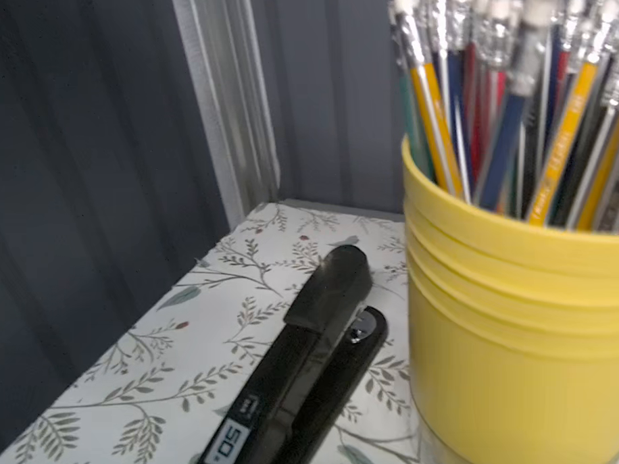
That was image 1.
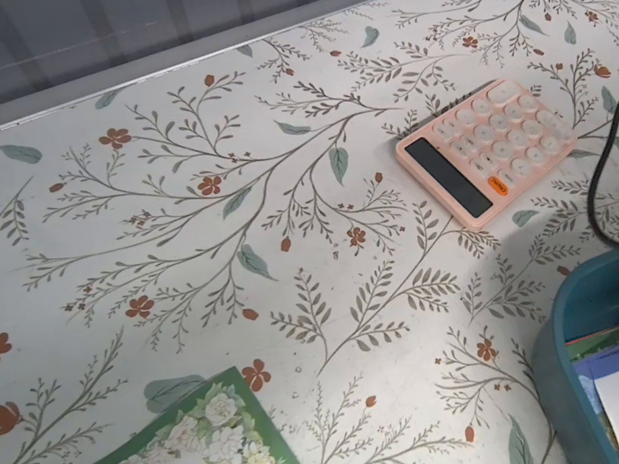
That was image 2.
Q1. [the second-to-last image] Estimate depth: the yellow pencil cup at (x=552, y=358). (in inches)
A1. 4.8 inches

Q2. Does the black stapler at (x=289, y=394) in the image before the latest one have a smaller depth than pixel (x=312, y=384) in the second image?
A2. Yes

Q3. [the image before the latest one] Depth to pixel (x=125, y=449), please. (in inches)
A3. 10.4 inches

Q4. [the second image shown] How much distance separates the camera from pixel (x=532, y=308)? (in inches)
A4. 11.0 inches

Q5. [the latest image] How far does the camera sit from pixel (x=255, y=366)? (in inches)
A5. 10.9 inches

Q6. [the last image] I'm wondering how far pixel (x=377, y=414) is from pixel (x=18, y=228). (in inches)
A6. 9.7 inches

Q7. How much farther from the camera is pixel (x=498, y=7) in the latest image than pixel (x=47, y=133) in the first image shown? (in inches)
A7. 4.1 inches

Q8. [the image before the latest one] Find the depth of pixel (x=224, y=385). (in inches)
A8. 11.4 inches

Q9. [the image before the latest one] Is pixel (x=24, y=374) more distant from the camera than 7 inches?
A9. Yes

